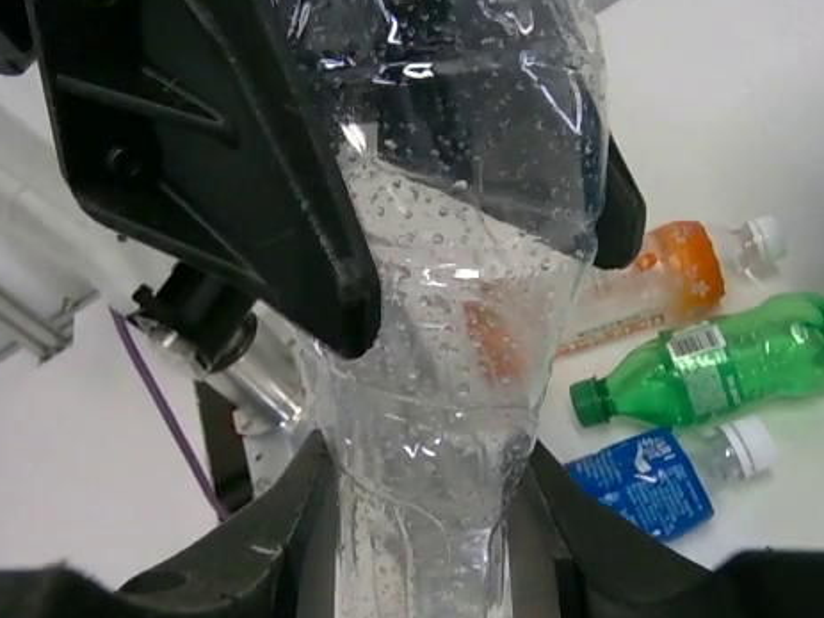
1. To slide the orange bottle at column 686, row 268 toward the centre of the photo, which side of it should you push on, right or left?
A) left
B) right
B) right
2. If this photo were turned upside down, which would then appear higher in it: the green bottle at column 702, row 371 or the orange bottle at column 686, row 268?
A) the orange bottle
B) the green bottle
B) the green bottle
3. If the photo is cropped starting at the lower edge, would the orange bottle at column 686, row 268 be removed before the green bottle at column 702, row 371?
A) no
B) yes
A) no
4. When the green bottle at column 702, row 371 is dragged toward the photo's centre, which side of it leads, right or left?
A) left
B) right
A) left
